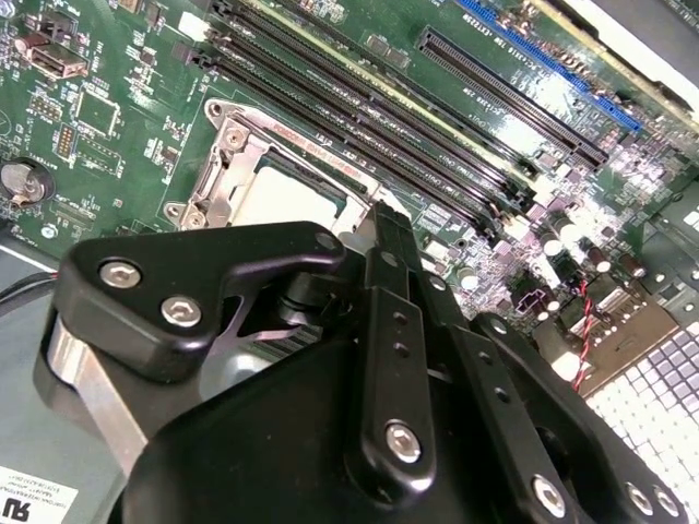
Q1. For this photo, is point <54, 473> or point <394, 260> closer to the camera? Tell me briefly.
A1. The closer one is point <394, 260>.

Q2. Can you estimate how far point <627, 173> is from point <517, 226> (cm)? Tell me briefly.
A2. Somewhere around 5.5 centimetres.

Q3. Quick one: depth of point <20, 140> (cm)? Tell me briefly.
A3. Roughly 19.7 centimetres from the viewpoint.

